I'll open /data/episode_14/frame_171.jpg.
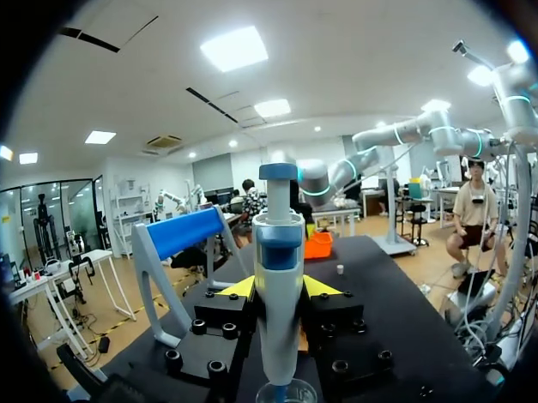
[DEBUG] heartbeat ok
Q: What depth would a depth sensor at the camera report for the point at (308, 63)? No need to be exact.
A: 1.8 meters or so.
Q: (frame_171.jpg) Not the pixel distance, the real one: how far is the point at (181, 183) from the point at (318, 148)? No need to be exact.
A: About 4.7 meters apart.
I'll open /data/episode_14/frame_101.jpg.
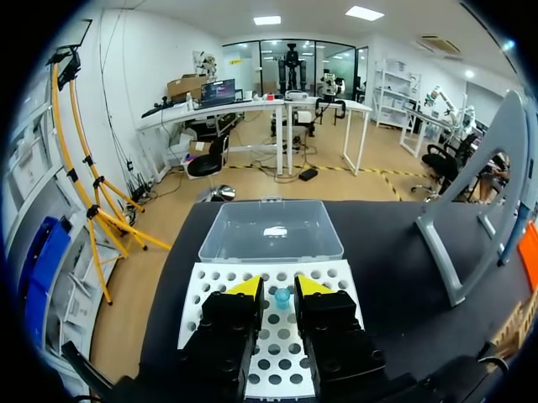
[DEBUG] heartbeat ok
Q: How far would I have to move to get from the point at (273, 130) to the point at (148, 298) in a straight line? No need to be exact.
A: ~2.7 meters
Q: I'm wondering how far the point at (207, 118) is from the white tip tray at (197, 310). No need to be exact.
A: Just about 2.9 meters.
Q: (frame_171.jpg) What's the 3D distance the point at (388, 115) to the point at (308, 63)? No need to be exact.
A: Estimated: 2.8 meters.
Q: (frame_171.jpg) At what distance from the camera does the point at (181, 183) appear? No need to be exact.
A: I'd estimate 5.9 meters.
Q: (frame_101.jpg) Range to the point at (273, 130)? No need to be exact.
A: Somewhere near 2.7 meters.
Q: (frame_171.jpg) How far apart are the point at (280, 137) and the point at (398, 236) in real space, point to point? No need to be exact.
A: Somewhere around 4.0 meters.
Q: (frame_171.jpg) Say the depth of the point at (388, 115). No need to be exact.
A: The camera is 3.3 meters from the point at (388, 115).
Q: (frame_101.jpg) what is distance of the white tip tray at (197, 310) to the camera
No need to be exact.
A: About 0.1 meters.
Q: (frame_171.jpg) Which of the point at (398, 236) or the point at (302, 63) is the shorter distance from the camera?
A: The point at (302, 63), it seems.
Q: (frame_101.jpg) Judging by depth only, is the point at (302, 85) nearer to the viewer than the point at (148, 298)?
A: no
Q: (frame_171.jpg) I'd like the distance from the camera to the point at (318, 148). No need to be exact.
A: That's 5.3 meters.
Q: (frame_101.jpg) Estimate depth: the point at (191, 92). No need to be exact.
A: 2.0 meters from the camera.
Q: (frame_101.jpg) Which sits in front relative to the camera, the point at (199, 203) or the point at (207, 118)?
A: the point at (199, 203)
